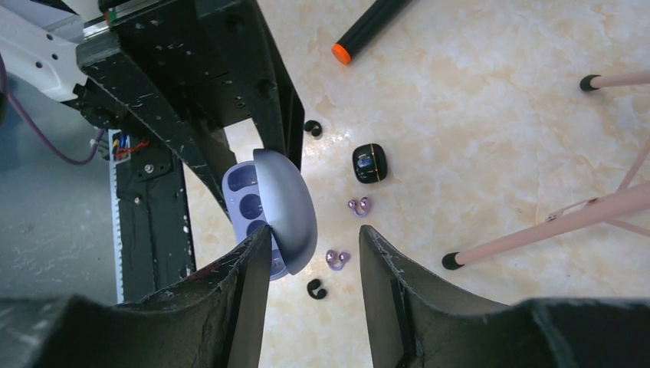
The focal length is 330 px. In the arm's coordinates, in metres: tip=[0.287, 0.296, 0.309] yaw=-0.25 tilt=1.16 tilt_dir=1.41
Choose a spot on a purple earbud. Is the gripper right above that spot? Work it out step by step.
Purple earbud: at (364, 203)
Spot straight below the gripper: (363, 264)
Offset right in the picture ≈ 0.004 m
Offset up in the picture ≈ 0.078 m
Picture right, in the arm's axes = (cos(yaw), sin(yaw)) = (cos(-0.25), sin(-0.25)) = (0.969, -0.247)
Picture up, in the arm's axes = (-sin(yaw), cos(yaw)) = (0.247, 0.969)
Move = offset right × picture right + offset up × picture up = 0.004 × (0.969, -0.247) + 0.078 × (0.247, 0.969) = (0.023, 0.075) m
New position = tip + move = (0.287, 0.296) + (0.023, 0.075) = (0.310, 0.371) m
Length of the move = √(0.023² + 0.075²) = 0.078 m
Lined up (within 0.02 m)? 0.078 ≥ 0.02, so no
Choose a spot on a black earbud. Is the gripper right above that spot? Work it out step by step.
Black earbud: at (314, 284)
Spot straight below the gripper: (363, 264)
Offset right in the picture ≈ -0.064 m
Offset up in the picture ≈ -0.024 m
Picture right, in the arm's axes = (cos(yaw), sin(yaw)) = (cos(-0.25), sin(-0.25)) = (0.969, -0.247)
Picture up, in the arm's axes = (-sin(yaw), cos(yaw)) = (0.247, 0.969)
Move = offset right × picture right + offset up × picture up = -0.064 × (0.969, -0.247) + (-0.024) × (0.247, 0.969) = (-0.068, -0.007) m
New position = tip + move = (0.287, 0.296) + (-0.068, -0.007) = (0.219, 0.289) m
Length of the move = √((-0.068)² + (-0.007)²) = 0.068 m
Lined up (within 0.02 m)? 0.068 ≥ 0.02, so no
